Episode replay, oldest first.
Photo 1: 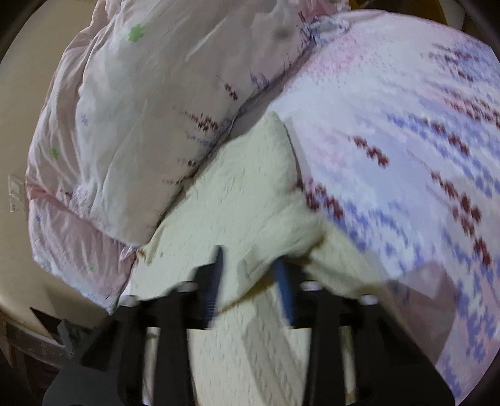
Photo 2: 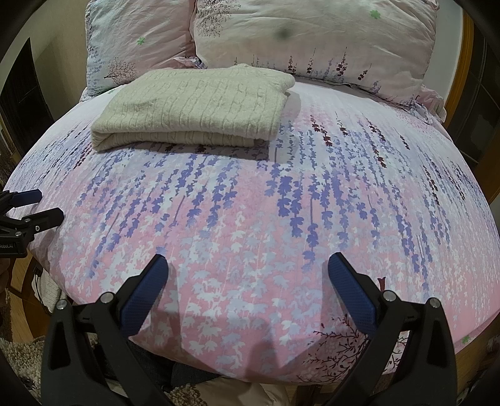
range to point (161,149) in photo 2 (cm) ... 18.1
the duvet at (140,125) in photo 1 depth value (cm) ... 18.8
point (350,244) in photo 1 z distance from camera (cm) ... 10.1
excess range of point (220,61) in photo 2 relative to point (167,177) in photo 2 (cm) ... 17.0
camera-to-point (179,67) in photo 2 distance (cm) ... 36.8
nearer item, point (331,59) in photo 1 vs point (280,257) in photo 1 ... point (280,257) in photo 1
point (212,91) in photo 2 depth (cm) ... 16.4
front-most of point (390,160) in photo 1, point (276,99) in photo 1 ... point (390,160) in photo 1
